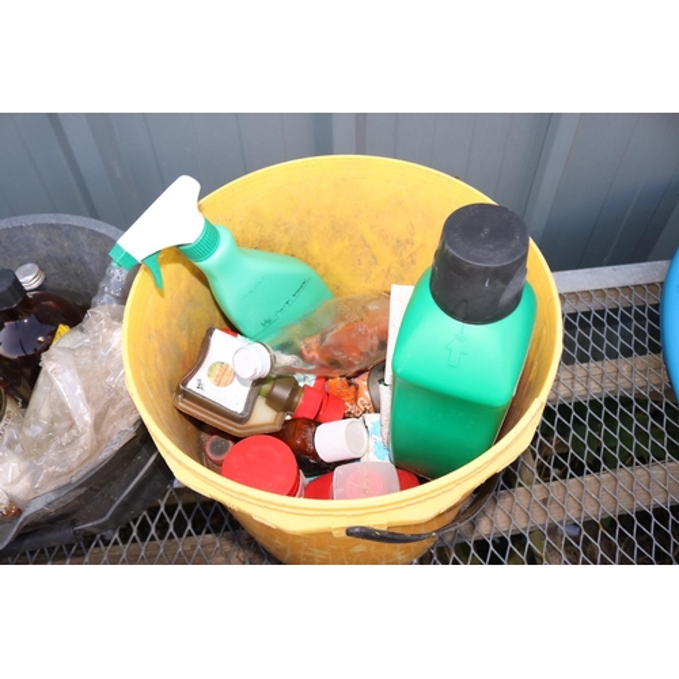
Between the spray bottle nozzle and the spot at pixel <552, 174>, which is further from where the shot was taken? The spot at pixel <552, 174> is further.
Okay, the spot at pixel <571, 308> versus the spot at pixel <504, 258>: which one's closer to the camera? The spot at pixel <504, 258>, by the look of it.
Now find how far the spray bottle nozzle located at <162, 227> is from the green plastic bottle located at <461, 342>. I get 0.229 m.
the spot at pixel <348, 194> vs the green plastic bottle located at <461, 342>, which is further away The spot at pixel <348, 194> is more distant.
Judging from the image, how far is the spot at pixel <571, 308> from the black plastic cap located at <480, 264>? Straight line: 0.401 m.
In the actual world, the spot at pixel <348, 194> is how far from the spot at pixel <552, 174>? Roughly 0.286 m in a straight line.
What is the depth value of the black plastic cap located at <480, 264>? It's roughly 0.545 m from the lens.
